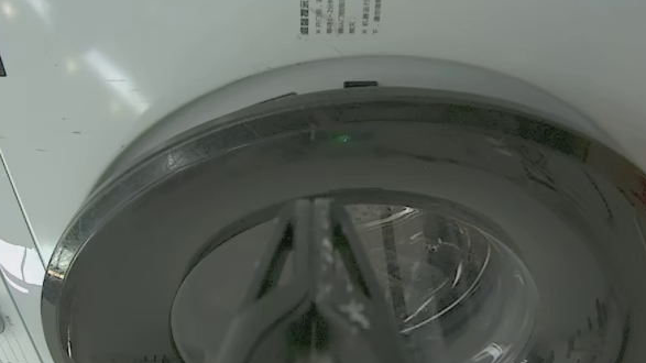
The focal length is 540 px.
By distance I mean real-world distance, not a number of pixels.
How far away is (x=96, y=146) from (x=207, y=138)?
0.10 metres

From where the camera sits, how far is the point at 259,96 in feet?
1.10

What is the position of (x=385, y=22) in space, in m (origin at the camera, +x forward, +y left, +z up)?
(0.330, -0.037, 0.096)

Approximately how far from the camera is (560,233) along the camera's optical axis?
1.241 ft

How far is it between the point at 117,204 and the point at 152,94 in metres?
0.07

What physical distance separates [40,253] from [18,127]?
10.9cm

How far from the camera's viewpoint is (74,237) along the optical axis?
0.34 m

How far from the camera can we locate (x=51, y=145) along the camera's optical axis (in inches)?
13.95

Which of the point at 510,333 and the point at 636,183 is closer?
the point at 636,183

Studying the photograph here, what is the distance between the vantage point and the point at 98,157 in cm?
36.1

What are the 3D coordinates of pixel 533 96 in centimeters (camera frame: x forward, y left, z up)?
(35.9, -13.7, 5.6)

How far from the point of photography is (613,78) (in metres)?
0.37

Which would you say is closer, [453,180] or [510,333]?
[453,180]

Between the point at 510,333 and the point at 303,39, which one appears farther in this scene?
the point at 510,333

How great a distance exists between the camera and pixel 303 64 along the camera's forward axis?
1.115 feet

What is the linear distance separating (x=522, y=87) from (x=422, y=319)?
0.942ft

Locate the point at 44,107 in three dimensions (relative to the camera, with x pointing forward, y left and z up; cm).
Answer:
(34.0, 17.9, 4.8)

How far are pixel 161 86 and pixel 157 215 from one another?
8.1 cm

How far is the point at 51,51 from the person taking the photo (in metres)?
0.32

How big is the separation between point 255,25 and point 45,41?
126 millimetres

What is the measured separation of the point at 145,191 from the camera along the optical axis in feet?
1.04
